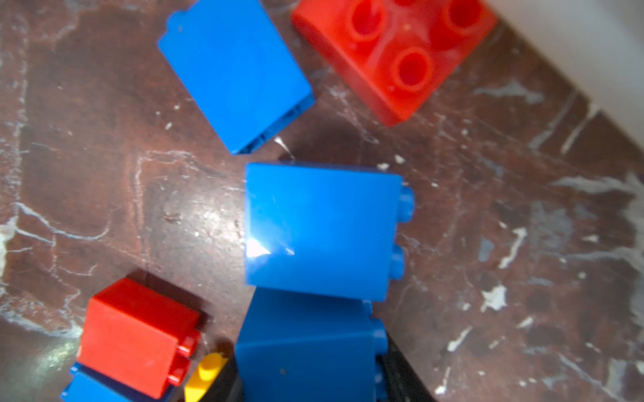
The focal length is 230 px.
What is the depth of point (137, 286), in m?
0.101
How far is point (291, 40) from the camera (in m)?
0.079
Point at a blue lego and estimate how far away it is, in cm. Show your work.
Location: (309, 345)
Edge pixels: (235, 344), (387, 344)
Span in the image = 387 − 235 = 152 px
Real span ≈ 4.4 cm
Distance = focal length × real span ÷ span in the image = 230 × 4.4 ÷ 152 = 6.7 cm
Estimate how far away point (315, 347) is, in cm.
6.3
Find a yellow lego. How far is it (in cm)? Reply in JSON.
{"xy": [211, 366], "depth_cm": 9.7}
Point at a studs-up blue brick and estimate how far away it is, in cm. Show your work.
Location: (222, 46)
Edge pixels: (192, 96), (280, 37)
Span in the image = √((280 − 192)² + (96 − 37)²) = 106 px
Real span ≈ 3.2 cm
Distance = focal length × real span ÷ span in the image = 230 × 3.2 ÷ 106 = 6.9 cm
